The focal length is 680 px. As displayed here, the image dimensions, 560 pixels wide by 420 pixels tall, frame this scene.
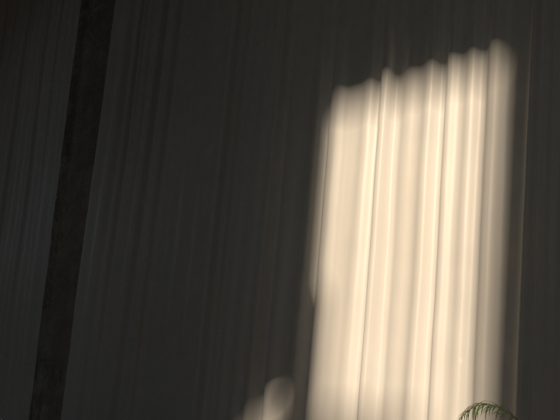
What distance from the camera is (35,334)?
31.6 feet

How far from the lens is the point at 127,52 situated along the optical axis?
32.2 ft

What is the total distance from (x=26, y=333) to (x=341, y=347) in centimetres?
565

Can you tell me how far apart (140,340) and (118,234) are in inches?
59.9

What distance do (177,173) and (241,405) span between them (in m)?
3.04

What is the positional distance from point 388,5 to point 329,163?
5.02 feet

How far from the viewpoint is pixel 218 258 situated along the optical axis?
7.39m

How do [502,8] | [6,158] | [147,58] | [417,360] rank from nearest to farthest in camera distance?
[417,360] < [502,8] < [147,58] < [6,158]

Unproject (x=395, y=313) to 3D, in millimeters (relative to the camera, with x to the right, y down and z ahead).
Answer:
(1000, 884, 5814)

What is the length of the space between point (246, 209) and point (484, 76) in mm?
2757

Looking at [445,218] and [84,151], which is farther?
[84,151]

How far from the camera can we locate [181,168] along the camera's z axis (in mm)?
8309

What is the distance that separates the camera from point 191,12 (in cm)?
902

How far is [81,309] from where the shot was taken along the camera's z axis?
353 inches

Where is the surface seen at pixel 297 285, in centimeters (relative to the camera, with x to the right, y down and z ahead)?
(17, 73, 658)

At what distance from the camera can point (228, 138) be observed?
792 cm

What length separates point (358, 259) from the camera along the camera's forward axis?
6232 millimetres

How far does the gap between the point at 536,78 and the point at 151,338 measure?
4.92 m

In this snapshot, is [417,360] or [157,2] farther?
[157,2]

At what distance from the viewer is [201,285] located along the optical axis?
757 cm

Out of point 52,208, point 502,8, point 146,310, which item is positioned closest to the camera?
point 502,8

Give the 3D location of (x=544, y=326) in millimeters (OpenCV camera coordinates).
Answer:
(1949, 851, 4966)

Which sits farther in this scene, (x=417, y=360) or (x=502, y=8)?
(x=502, y=8)
